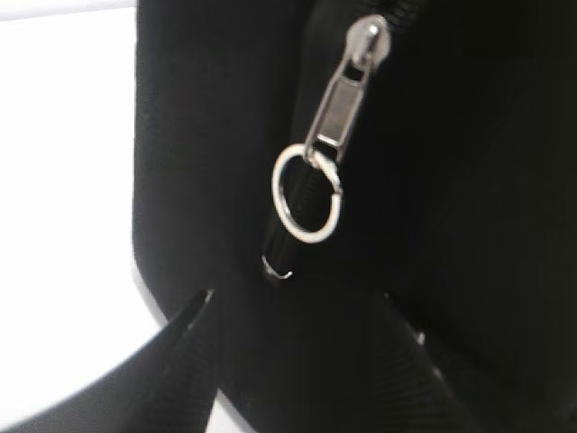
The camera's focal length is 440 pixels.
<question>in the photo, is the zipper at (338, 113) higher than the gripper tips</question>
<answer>Yes.</answer>
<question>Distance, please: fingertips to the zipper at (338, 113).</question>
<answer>That's about 57 millimeters.</answer>
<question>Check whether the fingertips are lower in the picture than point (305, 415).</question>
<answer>No.</answer>
